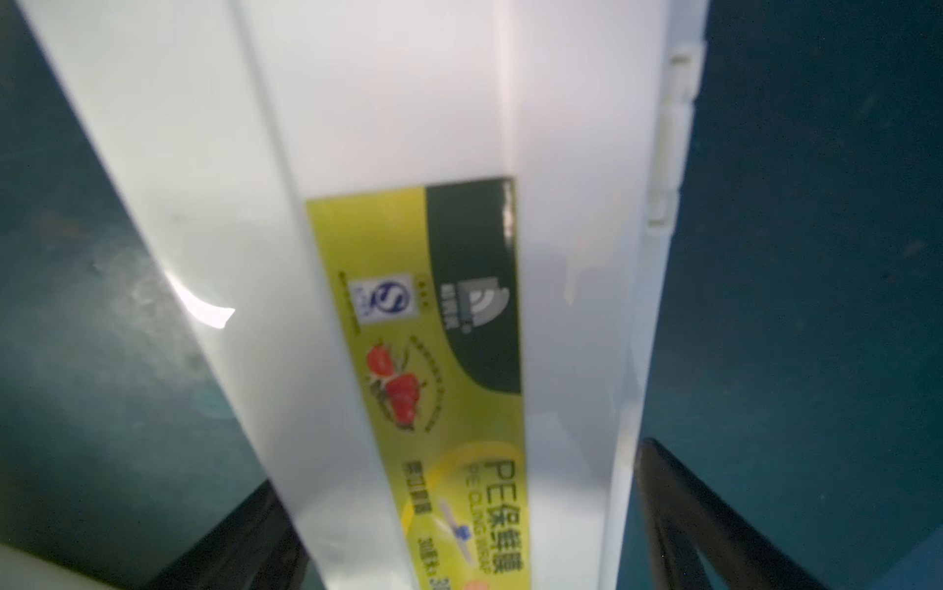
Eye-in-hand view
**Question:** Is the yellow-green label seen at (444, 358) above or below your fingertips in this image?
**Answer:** above

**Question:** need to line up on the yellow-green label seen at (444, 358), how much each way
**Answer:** left 0.6 centimetres, up 4.7 centimetres

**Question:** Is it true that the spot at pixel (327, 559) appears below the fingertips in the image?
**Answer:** yes

